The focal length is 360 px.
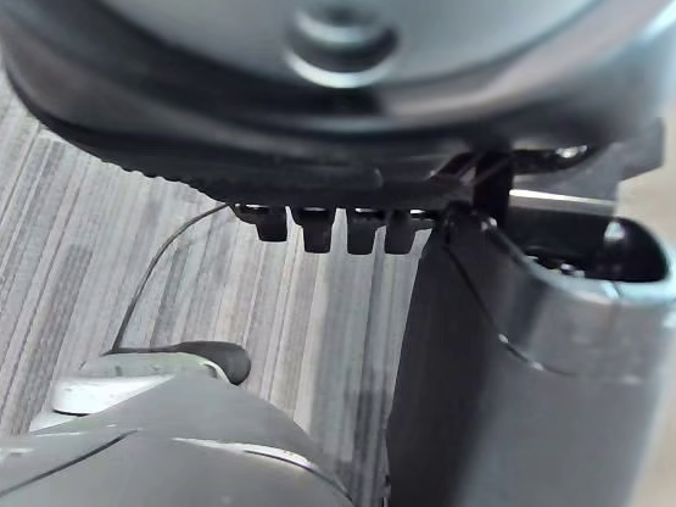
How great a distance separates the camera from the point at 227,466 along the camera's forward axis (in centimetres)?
7.1

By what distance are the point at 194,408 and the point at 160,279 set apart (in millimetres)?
497

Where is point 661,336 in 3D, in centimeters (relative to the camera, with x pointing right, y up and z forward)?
(3.3, -0.8, 3.6)

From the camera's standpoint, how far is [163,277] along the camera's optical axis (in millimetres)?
561

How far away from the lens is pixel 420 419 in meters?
0.05

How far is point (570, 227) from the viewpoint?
48 mm

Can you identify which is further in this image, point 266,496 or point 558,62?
point 266,496

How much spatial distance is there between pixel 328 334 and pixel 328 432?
158 millimetres

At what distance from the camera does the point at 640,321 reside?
35 millimetres

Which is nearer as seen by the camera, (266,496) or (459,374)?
(459,374)

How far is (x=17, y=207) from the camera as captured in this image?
52.7 cm

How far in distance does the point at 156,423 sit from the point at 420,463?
2.55 inches

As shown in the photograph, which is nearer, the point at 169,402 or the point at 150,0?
the point at 150,0

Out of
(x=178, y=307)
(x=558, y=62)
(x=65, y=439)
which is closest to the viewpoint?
(x=558, y=62)

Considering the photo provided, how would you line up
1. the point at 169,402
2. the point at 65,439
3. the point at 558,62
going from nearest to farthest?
the point at 558,62 < the point at 65,439 < the point at 169,402

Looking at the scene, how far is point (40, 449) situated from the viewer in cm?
6.0

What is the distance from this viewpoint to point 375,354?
2.076ft

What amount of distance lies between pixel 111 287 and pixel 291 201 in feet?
1.85

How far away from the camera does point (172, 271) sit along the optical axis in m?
0.56

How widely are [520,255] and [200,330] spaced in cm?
58.2

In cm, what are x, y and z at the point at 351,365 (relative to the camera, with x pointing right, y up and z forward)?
(2.3, -19.3, 61.7)

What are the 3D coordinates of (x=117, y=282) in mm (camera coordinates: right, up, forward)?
(-323, -43, 544)

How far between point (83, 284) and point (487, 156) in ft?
2.03
